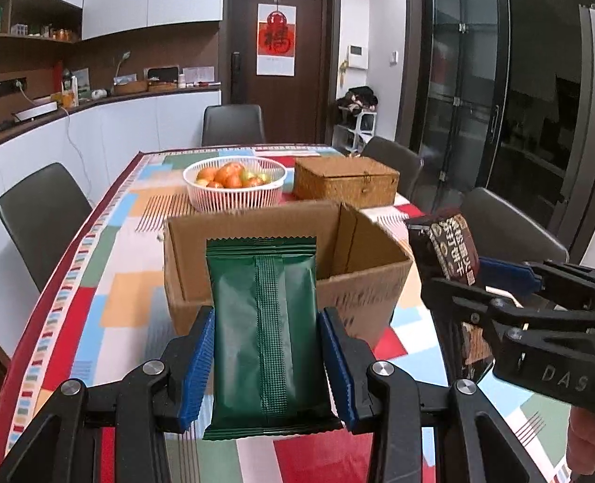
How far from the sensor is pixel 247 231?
1.147 ft

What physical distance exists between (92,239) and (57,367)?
1.043 ft

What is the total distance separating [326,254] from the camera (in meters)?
0.418

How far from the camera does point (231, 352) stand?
10.6 centimetres

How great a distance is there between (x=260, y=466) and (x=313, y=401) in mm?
201

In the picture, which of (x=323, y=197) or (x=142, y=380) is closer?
(x=142, y=380)

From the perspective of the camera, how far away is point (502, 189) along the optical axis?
131.1 cm

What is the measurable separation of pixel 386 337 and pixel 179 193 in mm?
625

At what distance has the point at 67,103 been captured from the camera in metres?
1.174

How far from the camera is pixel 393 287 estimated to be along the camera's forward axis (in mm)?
279

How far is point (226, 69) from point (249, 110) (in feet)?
2.061

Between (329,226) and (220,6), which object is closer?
(329,226)

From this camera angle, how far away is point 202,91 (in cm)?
171.6

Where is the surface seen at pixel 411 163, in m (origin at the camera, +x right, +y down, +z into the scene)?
(0.376, -0.252, 0.872)

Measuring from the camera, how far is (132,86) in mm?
1595

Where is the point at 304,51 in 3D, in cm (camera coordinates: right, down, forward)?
(10.3, -166.1, 215.2)

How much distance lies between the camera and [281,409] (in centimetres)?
9.6

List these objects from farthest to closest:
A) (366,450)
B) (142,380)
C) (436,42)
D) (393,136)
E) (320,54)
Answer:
(320,54), (393,136), (436,42), (366,450), (142,380)

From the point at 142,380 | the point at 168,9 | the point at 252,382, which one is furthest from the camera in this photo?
the point at 168,9

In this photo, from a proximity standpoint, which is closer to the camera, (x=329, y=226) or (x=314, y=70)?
(x=329, y=226)

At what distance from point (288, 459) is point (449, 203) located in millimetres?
1850

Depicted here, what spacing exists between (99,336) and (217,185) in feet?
1.303

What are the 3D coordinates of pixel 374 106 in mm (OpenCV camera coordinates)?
(654, -1099, 2149)
